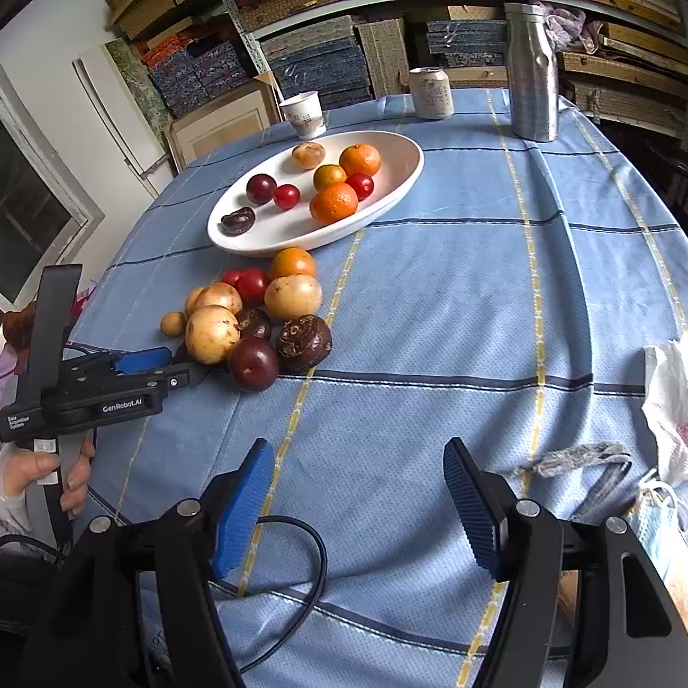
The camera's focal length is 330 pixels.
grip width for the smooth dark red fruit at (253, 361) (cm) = 3.5
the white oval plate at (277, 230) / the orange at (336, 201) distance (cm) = 9.0
